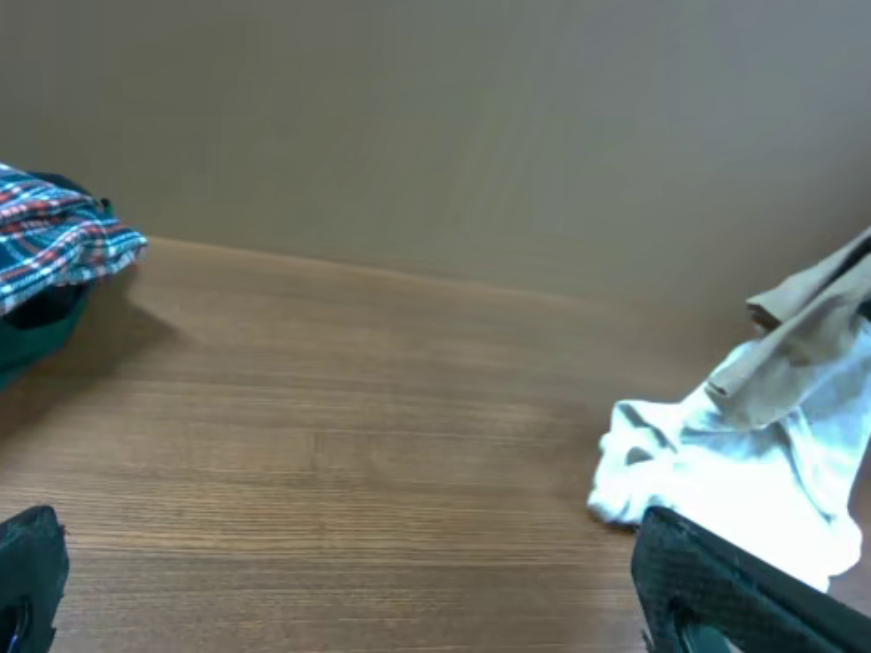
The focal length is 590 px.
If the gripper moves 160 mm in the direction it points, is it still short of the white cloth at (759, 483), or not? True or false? True.
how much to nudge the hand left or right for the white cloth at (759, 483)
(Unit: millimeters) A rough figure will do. 276 to the right
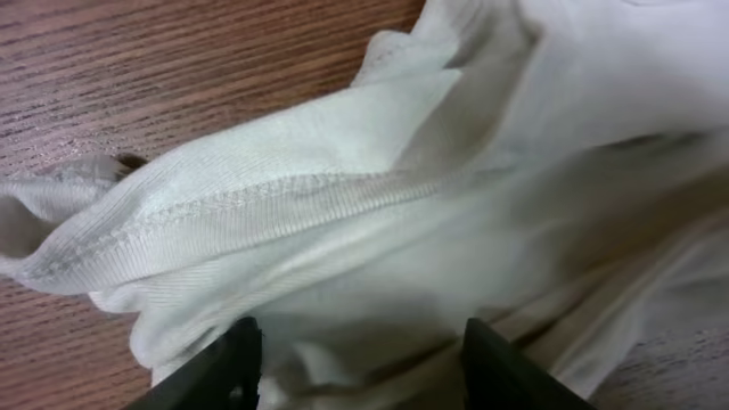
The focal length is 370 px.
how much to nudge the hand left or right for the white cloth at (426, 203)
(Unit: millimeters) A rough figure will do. 18 to the right
